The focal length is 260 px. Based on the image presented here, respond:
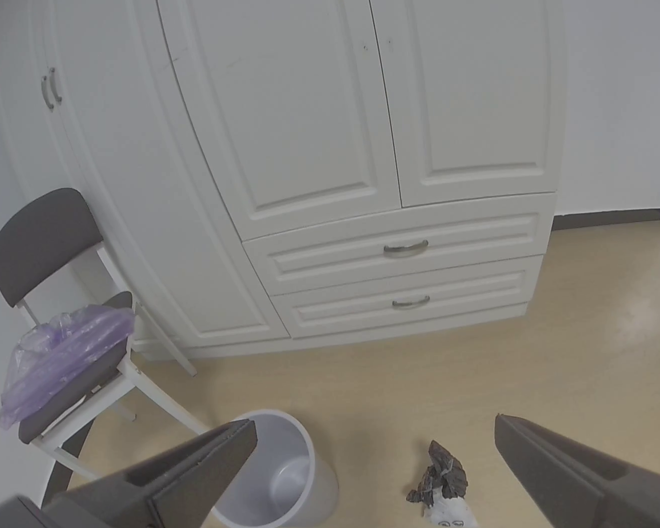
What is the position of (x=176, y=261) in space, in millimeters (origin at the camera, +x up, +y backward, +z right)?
(13, -708, -443)

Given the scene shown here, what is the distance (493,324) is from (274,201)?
75.9 centimetres

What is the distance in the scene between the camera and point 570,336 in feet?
1.942

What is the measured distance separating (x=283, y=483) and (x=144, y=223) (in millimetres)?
765

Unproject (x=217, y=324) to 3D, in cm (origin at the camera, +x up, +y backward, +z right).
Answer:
(-19.6, -84.2, -38.4)

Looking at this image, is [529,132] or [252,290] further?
[252,290]

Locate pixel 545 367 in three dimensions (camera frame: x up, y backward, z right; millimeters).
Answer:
(-287, -549, 612)

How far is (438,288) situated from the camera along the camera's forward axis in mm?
680

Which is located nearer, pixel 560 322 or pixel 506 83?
pixel 506 83

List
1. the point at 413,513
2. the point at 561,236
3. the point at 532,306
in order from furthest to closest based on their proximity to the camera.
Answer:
the point at 561,236, the point at 532,306, the point at 413,513

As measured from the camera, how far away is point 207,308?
2.640 feet

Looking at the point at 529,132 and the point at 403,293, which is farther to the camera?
the point at 403,293

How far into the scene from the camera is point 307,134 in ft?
1.654

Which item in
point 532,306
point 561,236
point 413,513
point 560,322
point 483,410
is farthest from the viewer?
point 561,236

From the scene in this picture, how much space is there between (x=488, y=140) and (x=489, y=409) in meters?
0.645

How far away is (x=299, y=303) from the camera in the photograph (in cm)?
75.2

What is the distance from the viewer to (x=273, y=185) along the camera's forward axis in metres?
0.569

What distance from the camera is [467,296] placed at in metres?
0.685

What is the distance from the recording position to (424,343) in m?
0.767

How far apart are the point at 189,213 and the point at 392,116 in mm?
518

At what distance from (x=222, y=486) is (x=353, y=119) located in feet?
1.805

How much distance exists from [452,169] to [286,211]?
0.380 meters

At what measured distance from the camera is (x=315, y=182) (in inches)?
21.98
